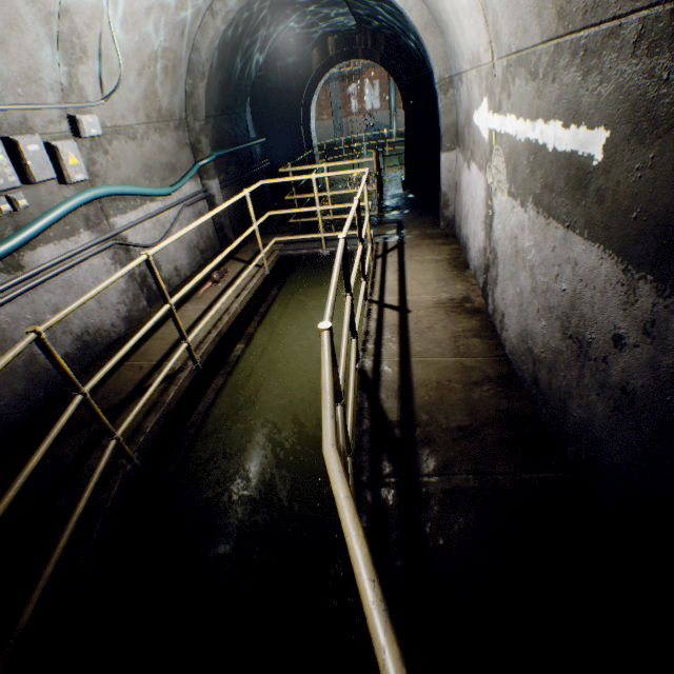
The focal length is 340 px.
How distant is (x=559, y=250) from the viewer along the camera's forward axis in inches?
81.7

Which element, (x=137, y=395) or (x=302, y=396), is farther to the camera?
(x=302, y=396)

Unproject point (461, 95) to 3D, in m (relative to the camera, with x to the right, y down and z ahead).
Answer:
(1.68, -3.24, 4.52)

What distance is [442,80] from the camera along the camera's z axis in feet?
16.2

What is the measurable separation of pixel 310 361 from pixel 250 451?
1.65 metres

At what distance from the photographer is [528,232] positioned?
2.50m

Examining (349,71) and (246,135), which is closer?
(246,135)

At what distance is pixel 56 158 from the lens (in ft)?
11.4

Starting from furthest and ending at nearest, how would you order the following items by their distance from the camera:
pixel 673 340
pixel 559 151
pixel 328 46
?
pixel 328 46 > pixel 559 151 > pixel 673 340

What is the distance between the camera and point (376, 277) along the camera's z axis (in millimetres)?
4875

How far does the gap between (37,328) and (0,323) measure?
1690mm

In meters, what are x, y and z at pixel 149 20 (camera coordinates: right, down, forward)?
(-2.29, -3.85, 4.10)

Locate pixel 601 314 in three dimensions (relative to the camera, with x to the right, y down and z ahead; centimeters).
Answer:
(136, -12, 173)

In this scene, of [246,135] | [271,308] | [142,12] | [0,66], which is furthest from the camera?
[246,135]

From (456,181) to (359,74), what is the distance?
22.6 meters

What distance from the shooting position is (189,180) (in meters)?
5.92

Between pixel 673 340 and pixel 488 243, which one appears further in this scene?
pixel 488 243

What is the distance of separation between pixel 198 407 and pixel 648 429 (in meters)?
4.07

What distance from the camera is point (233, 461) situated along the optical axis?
3748mm

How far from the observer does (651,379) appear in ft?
4.78

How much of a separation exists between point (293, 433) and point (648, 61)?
12.6 feet

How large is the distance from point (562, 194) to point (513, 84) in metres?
1.19

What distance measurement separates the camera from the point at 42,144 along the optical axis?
327 cm
